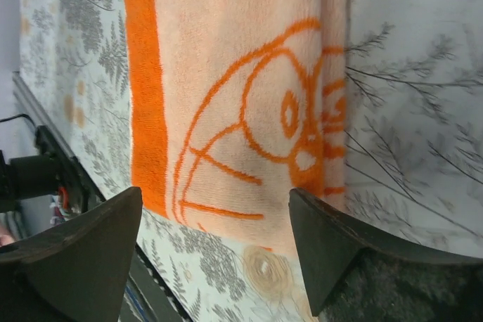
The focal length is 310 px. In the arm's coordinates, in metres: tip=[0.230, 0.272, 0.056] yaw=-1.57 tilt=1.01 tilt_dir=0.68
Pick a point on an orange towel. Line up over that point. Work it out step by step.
Orange towel: pixel (237, 46)
Where the gripper would land: (262, 179)
Gap right in the picture ≈ -0.017 m
Gap up in the picture ≈ 0.076 m
Picture right, in the arm's axes = (cos(yaw), sin(yaw)) = (cos(-1.57), sin(-1.57)) = (0.001, -1.000)
Picture up, in the arm's axes = (-sin(yaw), cos(yaw)) = (1.000, 0.001)
Move = gap right × picture right + gap up × picture up = -0.017 × (0.001, -1.000) + 0.076 × (1.000, 0.001) = (0.076, 0.017) m
Target = tip + move = (0.230, 0.272) + (0.076, 0.017) = (0.306, 0.289) m
Distance to move = √(0.076² + 0.017²) = 0.078 m
Lined up to begin with (within 0.02 m)? 0.078 ≥ 0.02, so no
